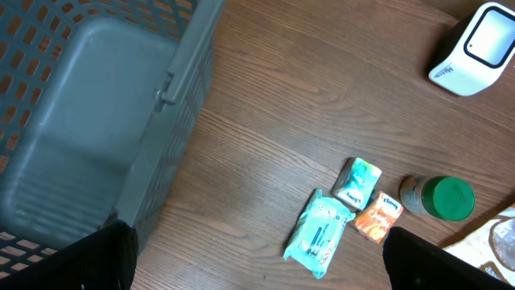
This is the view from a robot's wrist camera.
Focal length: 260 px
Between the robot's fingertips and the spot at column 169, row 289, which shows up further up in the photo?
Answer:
The robot's fingertips
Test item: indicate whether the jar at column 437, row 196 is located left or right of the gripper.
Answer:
Right
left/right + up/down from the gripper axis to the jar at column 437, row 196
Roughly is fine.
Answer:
Right by 26 cm / down by 16 cm
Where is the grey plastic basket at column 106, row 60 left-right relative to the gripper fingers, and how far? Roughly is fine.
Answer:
Left by 25 cm
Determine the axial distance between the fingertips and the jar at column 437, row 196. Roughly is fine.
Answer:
24 cm
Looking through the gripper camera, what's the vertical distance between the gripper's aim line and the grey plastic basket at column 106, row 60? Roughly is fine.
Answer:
Up by 1 cm
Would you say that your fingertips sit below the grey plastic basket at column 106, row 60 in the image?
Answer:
Yes
